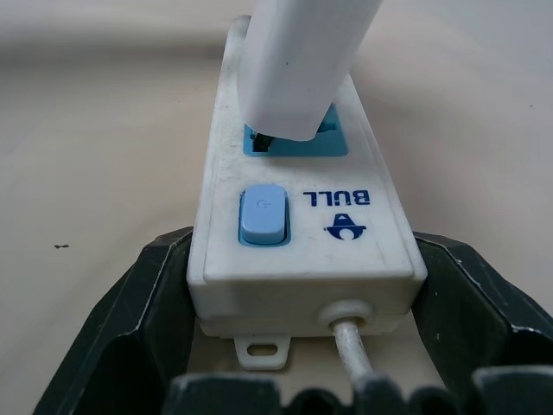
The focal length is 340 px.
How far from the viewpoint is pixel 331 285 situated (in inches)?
2.95

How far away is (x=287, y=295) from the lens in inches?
3.03

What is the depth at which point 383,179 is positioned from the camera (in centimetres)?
9.5

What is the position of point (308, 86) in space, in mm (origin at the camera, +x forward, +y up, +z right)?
(78, 27, 8)

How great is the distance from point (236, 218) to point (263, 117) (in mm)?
26

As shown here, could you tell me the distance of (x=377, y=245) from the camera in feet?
0.26

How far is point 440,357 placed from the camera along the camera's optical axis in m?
0.07

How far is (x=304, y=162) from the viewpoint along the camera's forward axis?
0.320 feet

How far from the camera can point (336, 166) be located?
0.10 m

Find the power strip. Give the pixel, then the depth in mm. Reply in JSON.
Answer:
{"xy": [298, 208], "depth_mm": 86}

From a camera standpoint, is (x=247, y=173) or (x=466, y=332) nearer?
(x=466, y=332)

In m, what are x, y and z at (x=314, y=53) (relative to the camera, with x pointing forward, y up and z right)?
(0.071, 0.032, 0.009)

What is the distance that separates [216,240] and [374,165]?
2.00 inches

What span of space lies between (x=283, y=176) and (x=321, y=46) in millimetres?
35

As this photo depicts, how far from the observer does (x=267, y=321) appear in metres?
0.09

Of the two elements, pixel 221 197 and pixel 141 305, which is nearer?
pixel 141 305
